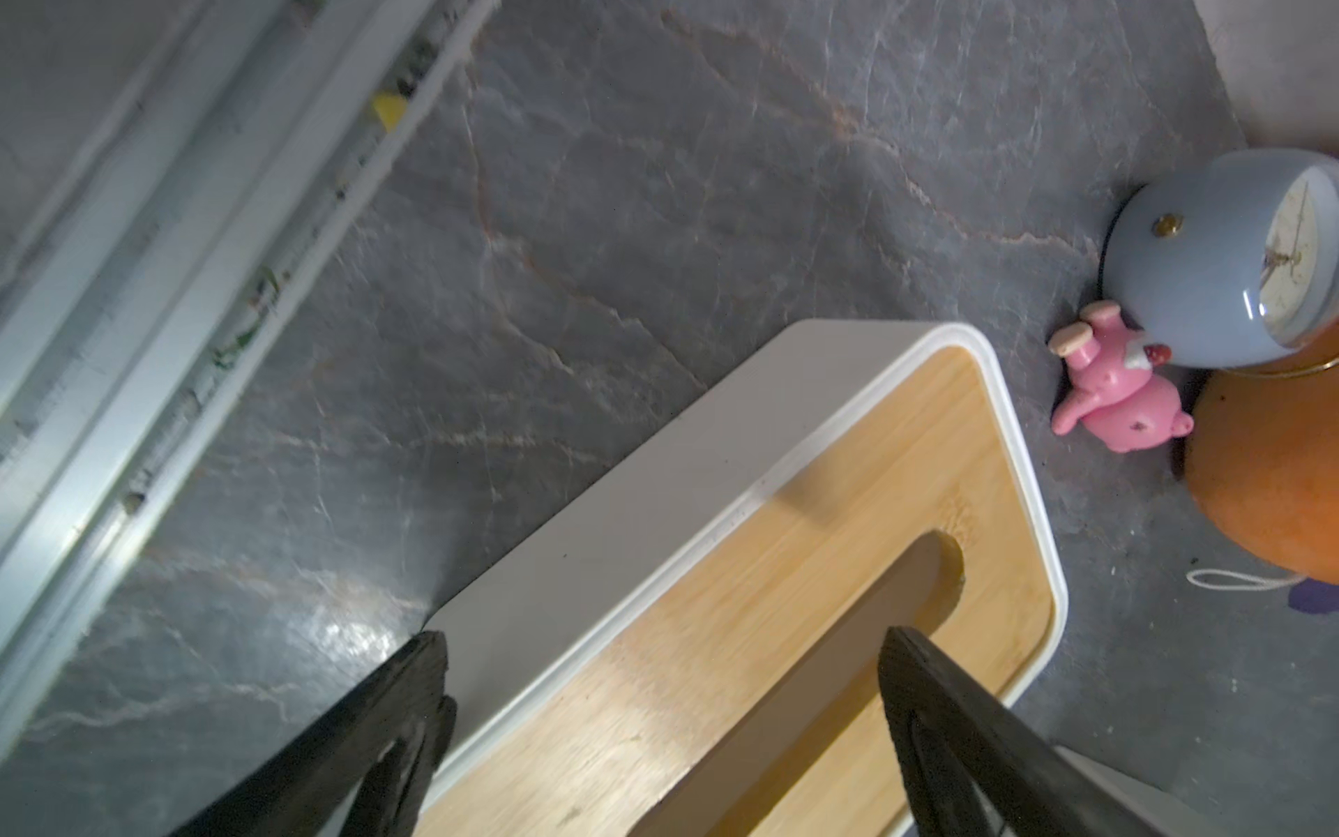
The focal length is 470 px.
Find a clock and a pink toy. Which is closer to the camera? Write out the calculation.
Clock: pixel (1220, 263), depth ~ 19.1 cm
Pink toy: pixel (1123, 399), depth ~ 21.3 cm
Comparison: 19.1 < 21.3
Closer to the camera: clock
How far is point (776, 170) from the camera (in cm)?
15.7
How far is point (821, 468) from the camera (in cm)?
10.5
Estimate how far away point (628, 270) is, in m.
0.14
